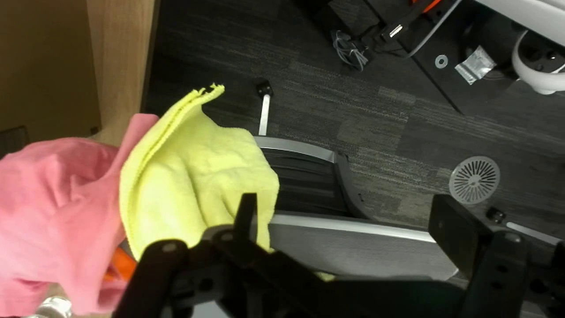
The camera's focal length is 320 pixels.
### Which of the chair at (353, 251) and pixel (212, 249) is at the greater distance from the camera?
The chair at (353, 251), by depth.

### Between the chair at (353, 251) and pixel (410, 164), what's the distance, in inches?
48.2 in or so.

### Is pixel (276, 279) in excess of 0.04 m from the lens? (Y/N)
Y.

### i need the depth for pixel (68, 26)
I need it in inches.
18.4 in from the camera.

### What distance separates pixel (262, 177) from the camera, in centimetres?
Somewhere near 28.1 cm.

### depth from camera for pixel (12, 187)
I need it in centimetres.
I'd say 26.9 cm.

